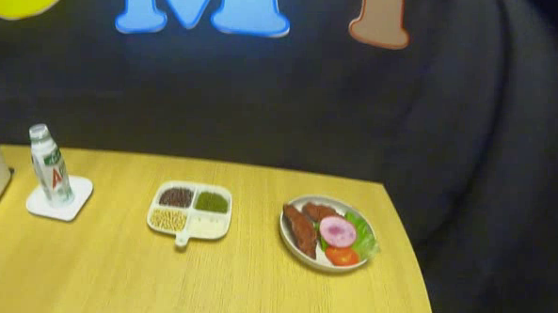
Okay, the small bottle at pixel <50, 163> versus the spot at pixel <0, 76>: which one's closer to the camera?
the small bottle at pixel <50, 163>
From where this photo was taken, how far away is the white tray at pixel <189, 212>?
54.8 cm
From the camera, how far is the white coaster at pixel <61, 211>?
47.4 cm
Tell me the distance between the camera and the spot at pixel <296, 1>.
53.8 cm
Let me know whether the spot at pixel <331, 18> is farther from the camera than 40 cm. Yes or no?
yes
What depth does the camera see the spot at pixel <21, 20> at?
46.2 cm
At what distance from the camera does the spot at pixel <90, 100> appear?
60.6 cm
Depth estimate for the spot at pixel <271, 273>, please.
48.6 cm
